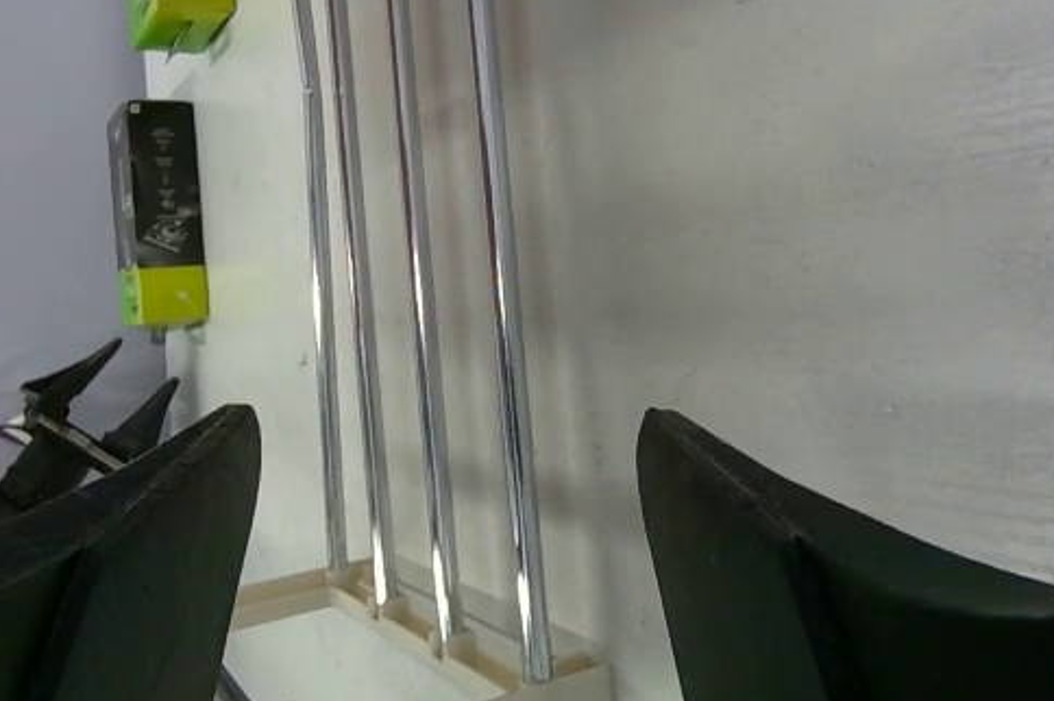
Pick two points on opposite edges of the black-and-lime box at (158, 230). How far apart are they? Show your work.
Actual size ≈ 18.2 cm
Edges: (149, 102), (166, 325)
Size in the image = √((166 − 149)² + (325 − 102)²) = 224 px
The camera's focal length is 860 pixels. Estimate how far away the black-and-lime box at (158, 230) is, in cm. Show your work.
Distance from the camera = focal length × actual size / size in the image = 860 × 18.2 / 224 = 69.9 cm
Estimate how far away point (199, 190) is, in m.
0.711
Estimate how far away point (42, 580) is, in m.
0.074
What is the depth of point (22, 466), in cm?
70.3
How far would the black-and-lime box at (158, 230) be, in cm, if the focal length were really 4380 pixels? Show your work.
Distance from the camera = focal length × actual size / size in the image = 4380 × 18.2 / 224 = 355.9 cm
